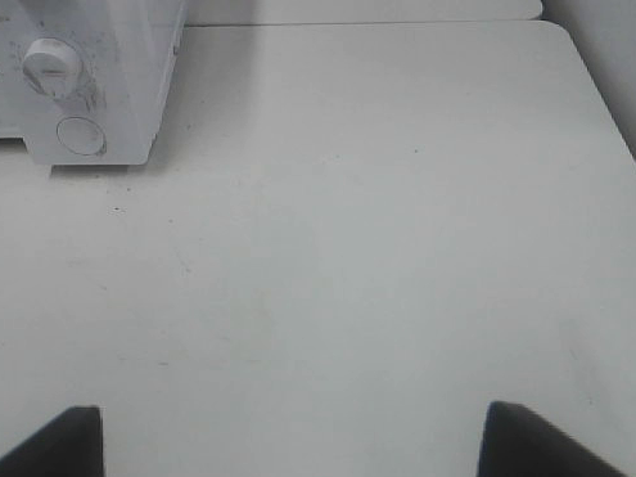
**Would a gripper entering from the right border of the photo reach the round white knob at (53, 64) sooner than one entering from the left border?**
No.

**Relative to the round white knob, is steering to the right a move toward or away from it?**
Away from.

